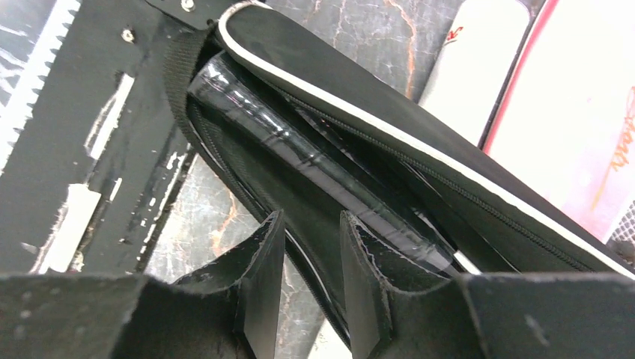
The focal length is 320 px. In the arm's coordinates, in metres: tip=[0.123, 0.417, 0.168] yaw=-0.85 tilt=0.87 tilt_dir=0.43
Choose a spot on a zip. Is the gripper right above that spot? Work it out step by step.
Zip: at (300, 102)
Spot straight below the gripper: (286, 202)
Offset right in the image ≈ -0.003 m
Offset up in the image ≈ 0.054 m
Image right, in the arm's axes = (cos(yaw), sin(yaw)) = (cos(-0.85), sin(-0.85)) = (0.660, -0.751)
Image up, in the arm's axes = (-sin(yaw), cos(yaw)) = (0.751, 0.660)
Move = offset right × image right + offset up × image up = -0.003 × (0.660, -0.751) + 0.054 × (0.751, 0.660) = (0.039, 0.038) m
Target = tip + move = (0.123, 0.417) + (0.039, 0.038) = (0.162, 0.455) m
Distance to move = √(0.039² + 0.038²) = 0.054 m
Lined up (within 0.02 m)? 0.054 ≥ 0.02, so no
